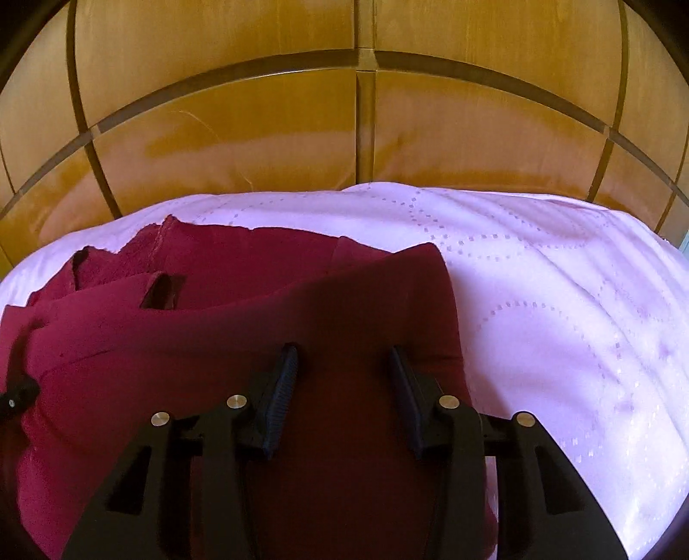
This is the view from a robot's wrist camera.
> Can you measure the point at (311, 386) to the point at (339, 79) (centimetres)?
28.7 cm
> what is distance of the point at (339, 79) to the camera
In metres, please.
0.219 m
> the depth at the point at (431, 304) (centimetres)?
12.7 cm
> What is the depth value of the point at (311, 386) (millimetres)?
107 mm
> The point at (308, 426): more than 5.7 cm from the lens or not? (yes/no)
Yes
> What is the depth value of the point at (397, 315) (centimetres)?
12.4 cm
